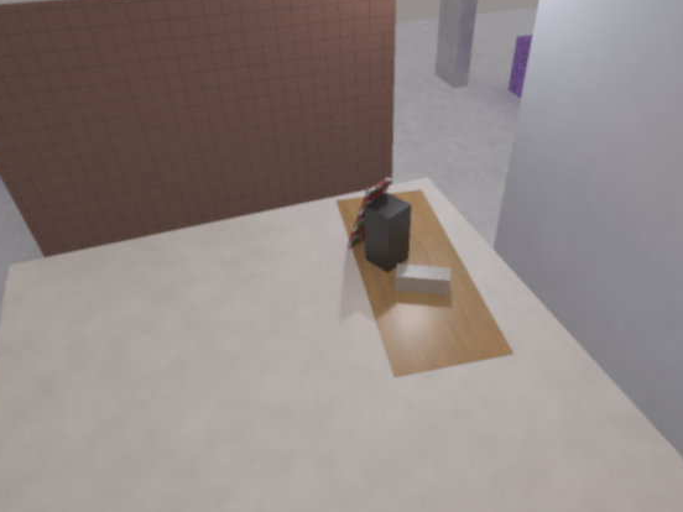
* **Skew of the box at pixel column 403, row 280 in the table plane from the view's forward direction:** 78 degrees
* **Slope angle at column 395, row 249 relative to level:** 90 degrees
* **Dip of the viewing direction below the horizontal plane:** 39 degrees
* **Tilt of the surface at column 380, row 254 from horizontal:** 90 degrees
